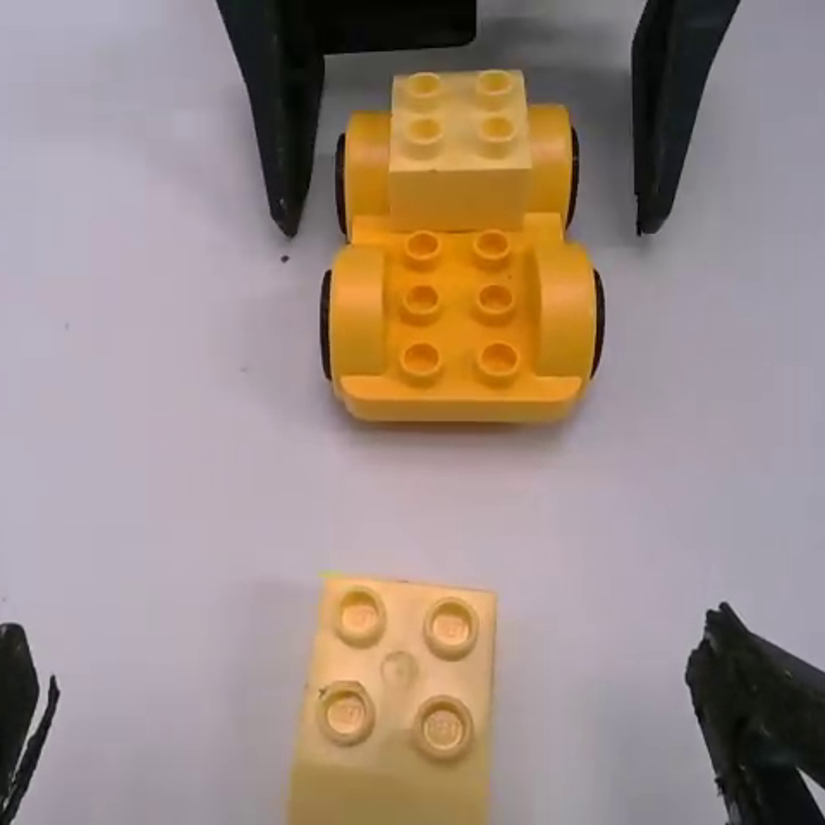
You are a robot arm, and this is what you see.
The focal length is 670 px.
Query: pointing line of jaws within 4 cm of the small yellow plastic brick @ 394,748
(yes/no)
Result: Yes
